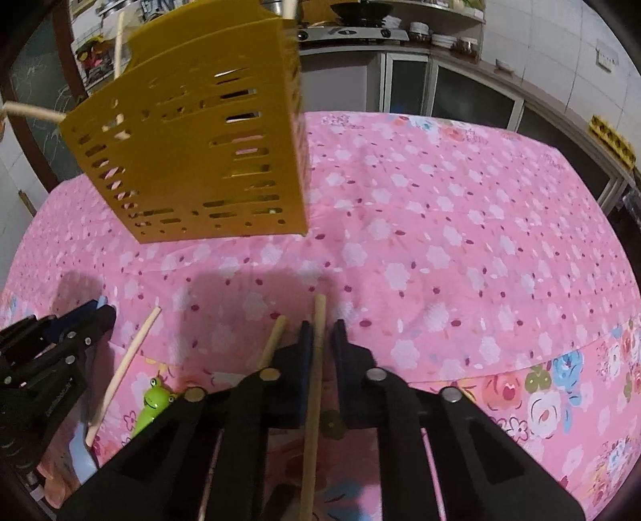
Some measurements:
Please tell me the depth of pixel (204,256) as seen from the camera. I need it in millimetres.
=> 157 mm
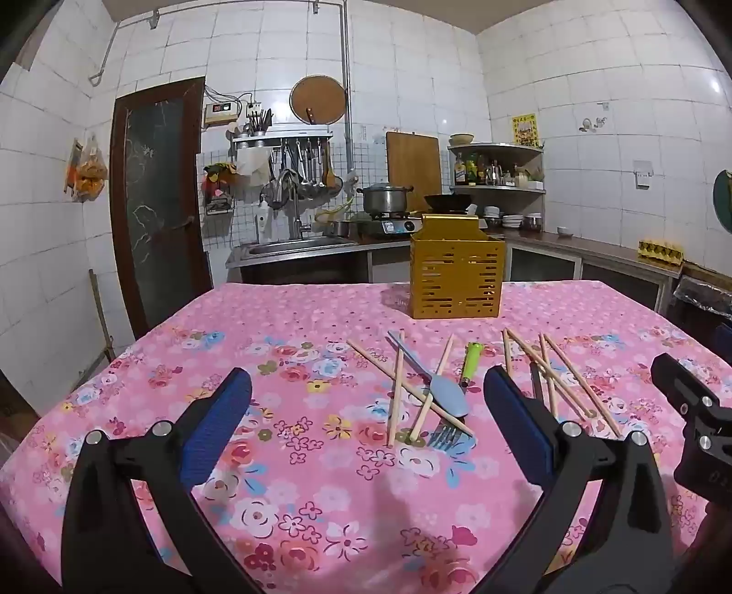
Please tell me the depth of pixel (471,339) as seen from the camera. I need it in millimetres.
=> 378 mm
